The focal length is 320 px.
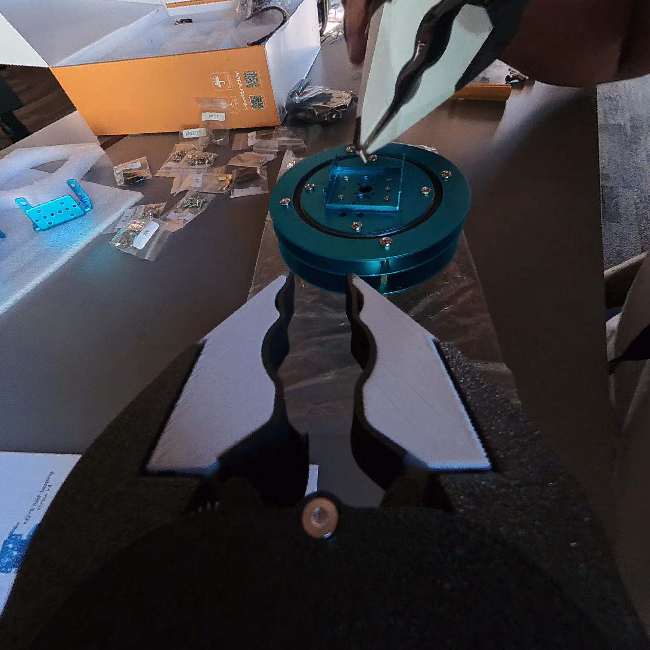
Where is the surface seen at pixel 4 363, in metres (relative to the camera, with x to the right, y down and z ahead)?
(-0.236, 0.027, 0.242)

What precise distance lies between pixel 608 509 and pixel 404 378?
0.502ft

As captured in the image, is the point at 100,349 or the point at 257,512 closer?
the point at 257,512

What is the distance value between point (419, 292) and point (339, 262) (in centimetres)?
9.7

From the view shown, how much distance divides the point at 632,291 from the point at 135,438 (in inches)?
11.58

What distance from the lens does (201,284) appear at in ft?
0.878

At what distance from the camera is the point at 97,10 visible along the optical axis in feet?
1.747

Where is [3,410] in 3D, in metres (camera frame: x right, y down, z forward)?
(-0.213, 0.055, 0.220)

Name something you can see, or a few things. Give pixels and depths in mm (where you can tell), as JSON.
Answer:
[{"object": "clear plastic bag", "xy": [322, 348]}, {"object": "blue U-bracket", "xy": [365, 189], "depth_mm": 195}, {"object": "printed sheet", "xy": [1, 528], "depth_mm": 180}]

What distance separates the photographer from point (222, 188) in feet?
1.119

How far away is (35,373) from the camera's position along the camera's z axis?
234 millimetres

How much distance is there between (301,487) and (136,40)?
2.322ft

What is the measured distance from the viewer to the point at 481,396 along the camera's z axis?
0.257 feet

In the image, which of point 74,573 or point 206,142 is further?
point 206,142

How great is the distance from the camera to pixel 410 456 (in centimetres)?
6.6

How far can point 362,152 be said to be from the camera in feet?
0.600

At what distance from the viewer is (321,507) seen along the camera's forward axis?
57 millimetres

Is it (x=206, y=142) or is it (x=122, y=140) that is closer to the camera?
(x=206, y=142)
